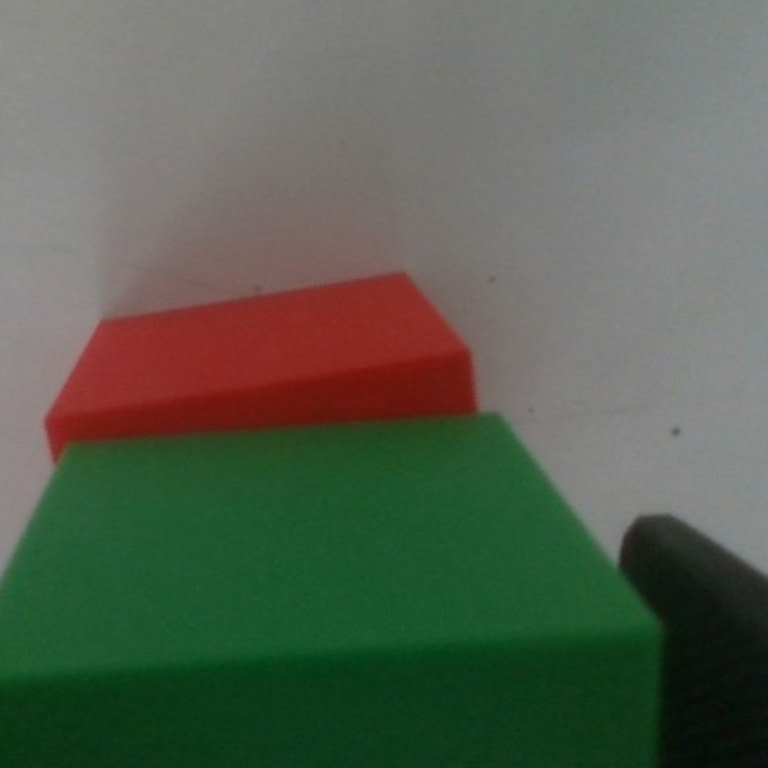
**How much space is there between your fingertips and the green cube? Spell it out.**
one inch

